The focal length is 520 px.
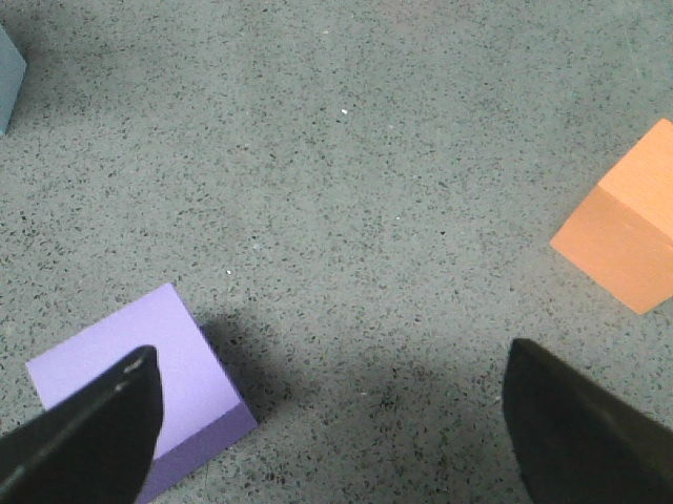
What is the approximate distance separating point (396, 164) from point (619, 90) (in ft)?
0.544

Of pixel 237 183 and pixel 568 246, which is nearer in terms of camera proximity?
pixel 568 246

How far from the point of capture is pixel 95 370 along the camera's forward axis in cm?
19.9

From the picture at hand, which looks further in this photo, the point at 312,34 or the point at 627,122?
the point at 312,34

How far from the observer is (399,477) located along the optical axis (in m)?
0.239

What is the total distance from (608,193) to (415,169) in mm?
110

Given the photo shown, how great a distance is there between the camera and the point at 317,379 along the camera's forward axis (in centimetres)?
25.8

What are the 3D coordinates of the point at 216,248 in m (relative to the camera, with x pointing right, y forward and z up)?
(-0.065, 0.290, -0.005)

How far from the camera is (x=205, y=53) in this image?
0.358 m

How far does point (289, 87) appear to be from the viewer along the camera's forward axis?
346mm

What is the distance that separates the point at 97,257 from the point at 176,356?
0.113 m

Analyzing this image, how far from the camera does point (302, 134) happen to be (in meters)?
0.328

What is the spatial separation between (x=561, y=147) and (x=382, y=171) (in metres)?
0.115

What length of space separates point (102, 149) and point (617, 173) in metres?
0.285

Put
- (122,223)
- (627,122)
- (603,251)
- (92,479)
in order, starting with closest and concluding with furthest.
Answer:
(92,479)
(603,251)
(122,223)
(627,122)

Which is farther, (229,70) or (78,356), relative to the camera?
(229,70)

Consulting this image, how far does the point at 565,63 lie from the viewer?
14.26 inches

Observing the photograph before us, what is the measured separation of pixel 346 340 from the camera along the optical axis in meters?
0.267

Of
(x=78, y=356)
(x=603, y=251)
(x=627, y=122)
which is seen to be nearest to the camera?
(x=78, y=356)

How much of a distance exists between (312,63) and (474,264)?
17.7 cm

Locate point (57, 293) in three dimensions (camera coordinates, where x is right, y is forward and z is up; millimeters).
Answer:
(-145, 275, -28)

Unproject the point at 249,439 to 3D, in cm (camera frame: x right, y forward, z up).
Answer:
(-3.9, 24.4, -9.4)

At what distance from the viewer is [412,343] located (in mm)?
268
